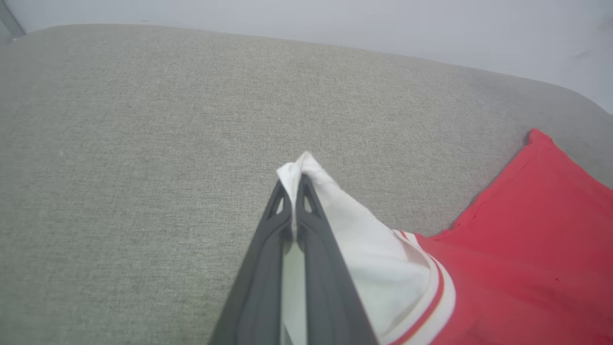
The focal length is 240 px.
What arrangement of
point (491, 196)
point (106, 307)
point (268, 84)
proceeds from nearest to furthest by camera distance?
point (106, 307), point (491, 196), point (268, 84)

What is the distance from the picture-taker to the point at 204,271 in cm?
15.5

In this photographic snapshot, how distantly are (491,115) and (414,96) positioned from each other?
0.113 meters

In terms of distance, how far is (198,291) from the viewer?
0.149 meters

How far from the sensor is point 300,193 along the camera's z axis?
90 mm

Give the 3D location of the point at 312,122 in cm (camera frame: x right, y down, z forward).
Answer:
(0.7, -4.5, 24.9)

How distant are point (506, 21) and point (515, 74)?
0.181 m

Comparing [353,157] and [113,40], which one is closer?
[353,157]

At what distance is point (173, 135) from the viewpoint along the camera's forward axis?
0.702 ft

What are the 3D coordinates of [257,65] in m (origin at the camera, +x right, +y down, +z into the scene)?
(-0.062, -0.131, 0.307)

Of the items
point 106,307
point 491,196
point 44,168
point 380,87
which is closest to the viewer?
point 106,307

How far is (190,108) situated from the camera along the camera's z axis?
237 mm

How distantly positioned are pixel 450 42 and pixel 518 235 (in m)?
0.527

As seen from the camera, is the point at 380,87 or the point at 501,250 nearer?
the point at 501,250

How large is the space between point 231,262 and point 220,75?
21.8 cm

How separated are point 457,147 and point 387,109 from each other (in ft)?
0.291

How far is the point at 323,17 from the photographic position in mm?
500

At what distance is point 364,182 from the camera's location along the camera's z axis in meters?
0.215

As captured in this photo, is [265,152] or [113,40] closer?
[265,152]

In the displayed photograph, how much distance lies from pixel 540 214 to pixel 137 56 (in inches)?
19.01

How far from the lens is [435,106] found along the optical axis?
30.6cm

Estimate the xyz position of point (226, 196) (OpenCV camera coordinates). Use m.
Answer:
(-0.063, 0.025, 0.186)

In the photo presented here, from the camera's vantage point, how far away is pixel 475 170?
24.6 cm
